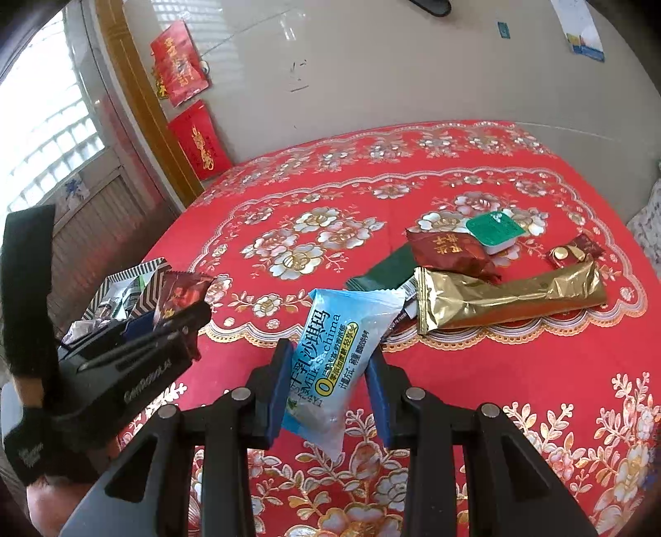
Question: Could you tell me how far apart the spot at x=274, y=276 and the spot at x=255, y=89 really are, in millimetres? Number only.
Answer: 583

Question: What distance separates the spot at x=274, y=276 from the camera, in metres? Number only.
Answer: 0.262

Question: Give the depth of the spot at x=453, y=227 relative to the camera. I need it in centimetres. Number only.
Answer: 23.2

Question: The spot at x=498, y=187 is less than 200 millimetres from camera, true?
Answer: no

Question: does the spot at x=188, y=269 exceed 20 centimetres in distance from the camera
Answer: yes

